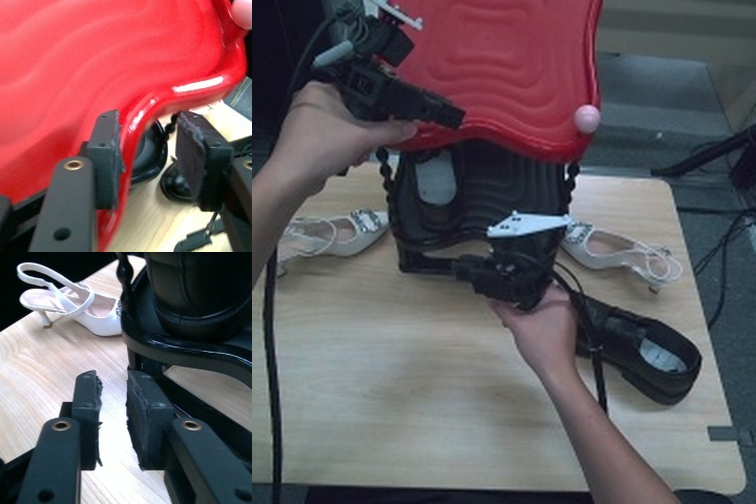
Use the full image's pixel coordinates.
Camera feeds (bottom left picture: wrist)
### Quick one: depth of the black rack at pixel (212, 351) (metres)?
Somewhere near 0.188 metres.

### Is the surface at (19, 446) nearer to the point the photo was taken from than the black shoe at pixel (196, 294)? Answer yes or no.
no

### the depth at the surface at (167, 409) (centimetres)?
Depth: 7.7 centimetres.

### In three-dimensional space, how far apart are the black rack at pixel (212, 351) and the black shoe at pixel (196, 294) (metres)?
Around 0.053 metres.

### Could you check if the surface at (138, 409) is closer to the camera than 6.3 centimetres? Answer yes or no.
no

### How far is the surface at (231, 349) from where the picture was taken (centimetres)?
Roughly 18.5 centimetres.

